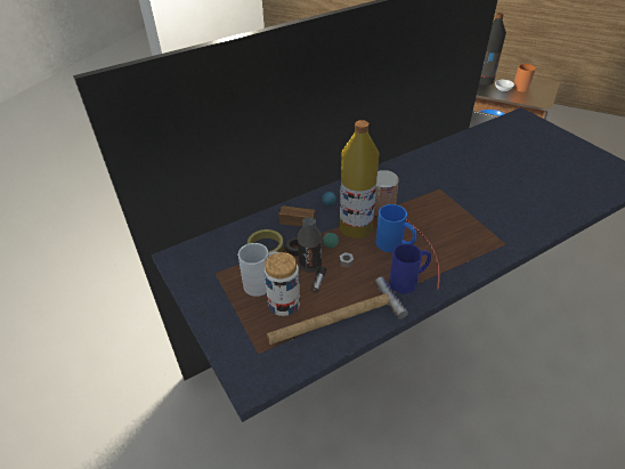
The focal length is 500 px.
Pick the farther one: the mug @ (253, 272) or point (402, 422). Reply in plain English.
The more distant is point (402, 422).
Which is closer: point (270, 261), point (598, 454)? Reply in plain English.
Point (270, 261), I think.
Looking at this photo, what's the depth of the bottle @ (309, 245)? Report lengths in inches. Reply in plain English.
The bottle @ (309, 245) sits about 45.6 inches away.
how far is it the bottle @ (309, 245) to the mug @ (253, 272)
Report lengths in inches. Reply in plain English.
Approximately 5.7 inches.
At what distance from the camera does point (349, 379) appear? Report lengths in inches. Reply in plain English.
79.2 inches.
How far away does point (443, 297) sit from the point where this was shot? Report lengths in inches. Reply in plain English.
45.6 inches, roughly.
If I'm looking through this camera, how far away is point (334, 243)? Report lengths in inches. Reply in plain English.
Looks like 49.6 inches.
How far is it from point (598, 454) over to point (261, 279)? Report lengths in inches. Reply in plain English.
Approximately 57.8 inches.
